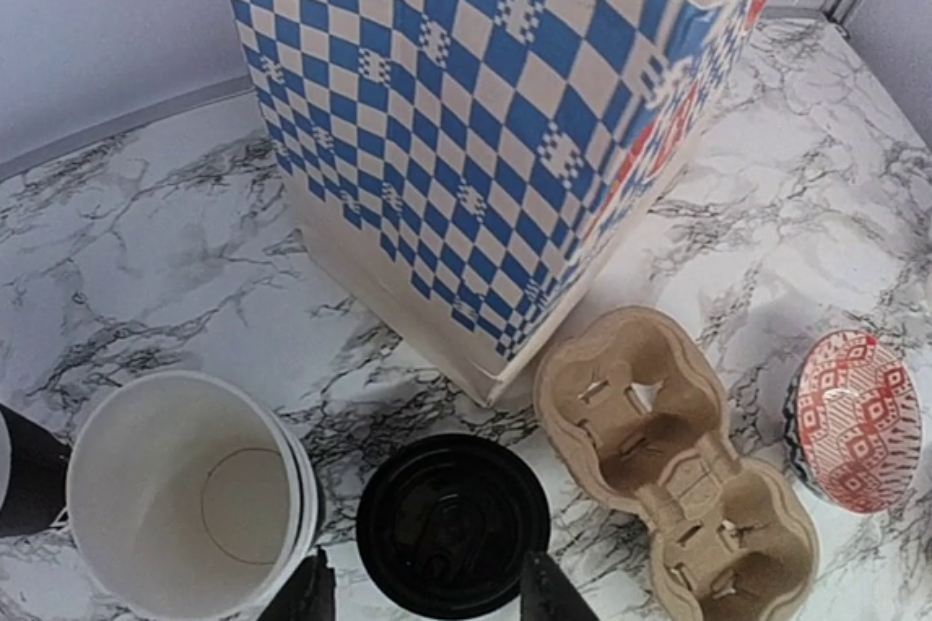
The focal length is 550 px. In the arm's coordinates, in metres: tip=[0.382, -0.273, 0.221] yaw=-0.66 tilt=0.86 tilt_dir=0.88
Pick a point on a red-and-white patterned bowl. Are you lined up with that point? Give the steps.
Red-and-white patterned bowl: pixel (851, 410)
Where the gripper would land if lowered vertically: (417, 550)
Offset right in the image ≈ 0.305 m
Offset up in the image ≈ 0.057 m
Image right, in the arm's axes = (cos(yaw), sin(yaw)) = (cos(-0.66), sin(-0.66)) = (0.790, -0.613)
Image up, in the arm's axes = (-sin(yaw), cos(yaw)) = (0.613, 0.790)
Move = offset right × image right + offset up × image up = 0.305 × (0.790, -0.613) + 0.057 × (0.613, 0.790) = (0.276, -0.142) m
New position = tip + move = (0.382, -0.273) + (0.276, -0.142) = (0.658, -0.415) m
Length of the move = √(0.276² + (-0.142)²) = 0.310 m
Lined up (within 0.02 m)? 0.310 ≥ 0.02, so no
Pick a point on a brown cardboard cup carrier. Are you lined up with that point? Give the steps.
Brown cardboard cup carrier: pixel (630, 399)
Where the gripper would land if lowered vertically: (417, 550)
Offset right in the image ≈ 0.132 m
Offset up in the image ≈ 0.082 m
Image right, in the arm's axes = (cos(yaw), sin(yaw)) = (cos(-0.66), sin(-0.66)) = (0.790, -0.613)
Image up, in the arm's axes = (-sin(yaw), cos(yaw)) = (0.613, 0.790)
Move = offset right × image right + offset up × image up = 0.132 × (0.790, -0.613) + 0.082 × (0.613, 0.790) = (0.155, -0.016) m
New position = tip + move = (0.382, -0.273) + (0.155, -0.016) = (0.537, -0.289) m
Length of the move = √(0.155² + (-0.016)²) = 0.156 m
Lined up (within 0.02 m)? 0.156 ≥ 0.02, so no
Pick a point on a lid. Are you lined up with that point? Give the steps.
Lid: pixel (452, 512)
Where the gripper would land if lowered vertically: (417, 550)
Offset right in the image ≈ 0.017 m
Offset up in the image ≈ 0.018 m
Image right, in the arm's axes = (cos(yaw), sin(yaw)) = (cos(-0.66), sin(-0.66)) = (0.790, -0.613)
Image up, in the arm's axes = (-sin(yaw), cos(yaw)) = (0.613, 0.790)
Move = offset right × image right + offset up × image up = 0.017 × (0.790, -0.613) + 0.018 × (0.613, 0.790) = (0.024, 0.004) m
New position = tip + move = (0.382, -0.273) + (0.024, 0.004) = (0.406, -0.269) m
Length of the move = √(0.024² + 0.004²) = 0.024 m
Lined up (within 0.02 m)? 0.024 ≥ 0.02, so no
